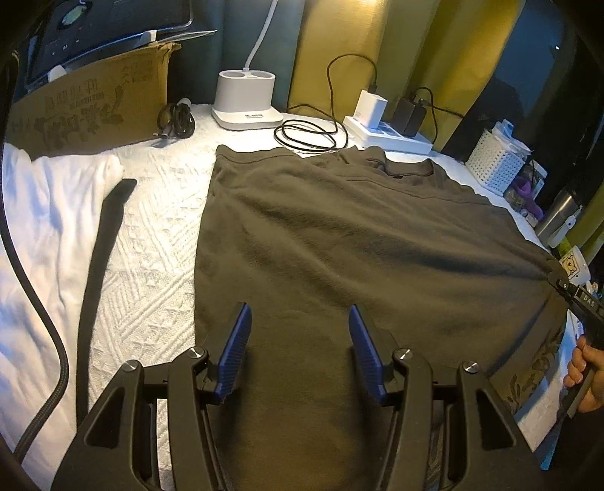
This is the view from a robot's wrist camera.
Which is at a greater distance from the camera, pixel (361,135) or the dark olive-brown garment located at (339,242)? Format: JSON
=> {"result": "pixel (361,135)"}
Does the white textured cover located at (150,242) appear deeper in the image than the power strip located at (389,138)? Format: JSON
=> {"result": false}
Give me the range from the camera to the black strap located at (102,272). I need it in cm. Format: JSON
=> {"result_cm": 13}
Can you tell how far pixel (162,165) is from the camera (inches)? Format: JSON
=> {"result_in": 8}
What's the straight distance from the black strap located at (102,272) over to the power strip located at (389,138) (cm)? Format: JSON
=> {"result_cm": 41}
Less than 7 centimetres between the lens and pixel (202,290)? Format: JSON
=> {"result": false}
